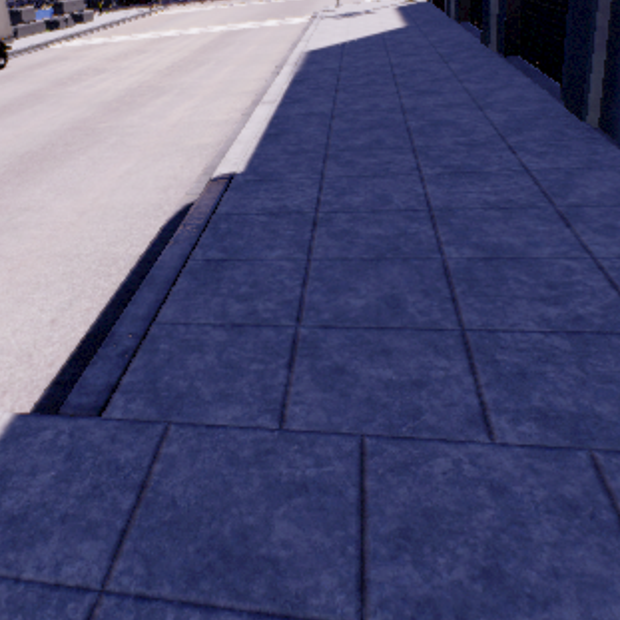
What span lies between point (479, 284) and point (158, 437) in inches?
123

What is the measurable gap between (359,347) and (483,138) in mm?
5827

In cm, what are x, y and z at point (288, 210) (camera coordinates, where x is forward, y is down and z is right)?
(761, -122, -29)

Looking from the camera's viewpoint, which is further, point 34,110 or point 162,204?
point 34,110

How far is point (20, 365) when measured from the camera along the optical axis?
541cm

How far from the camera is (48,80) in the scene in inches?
807

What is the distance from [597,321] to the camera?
209 inches

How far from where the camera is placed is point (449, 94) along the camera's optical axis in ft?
40.7

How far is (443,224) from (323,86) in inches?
325

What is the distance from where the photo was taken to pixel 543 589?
337 centimetres

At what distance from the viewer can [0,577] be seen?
10.9 feet

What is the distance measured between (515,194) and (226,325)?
405cm

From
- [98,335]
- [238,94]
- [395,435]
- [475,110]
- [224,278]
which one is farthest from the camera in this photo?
[238,94]

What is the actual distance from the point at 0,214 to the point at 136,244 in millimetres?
2799

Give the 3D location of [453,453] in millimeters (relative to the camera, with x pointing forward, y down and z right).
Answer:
(4114, 793, 787)

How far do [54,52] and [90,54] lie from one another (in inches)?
152

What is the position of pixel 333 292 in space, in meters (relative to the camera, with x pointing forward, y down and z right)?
(5.83, -0.19, 0.17)

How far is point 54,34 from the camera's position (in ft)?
119

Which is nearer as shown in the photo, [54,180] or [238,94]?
[54,180]

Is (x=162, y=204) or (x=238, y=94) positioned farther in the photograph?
(x=238, y=94)

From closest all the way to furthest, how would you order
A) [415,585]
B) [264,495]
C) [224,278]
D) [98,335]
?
[415,585]
[264,495]
[98,335]
[224,278]

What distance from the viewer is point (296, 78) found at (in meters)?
15.3

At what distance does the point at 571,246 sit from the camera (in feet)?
21.1
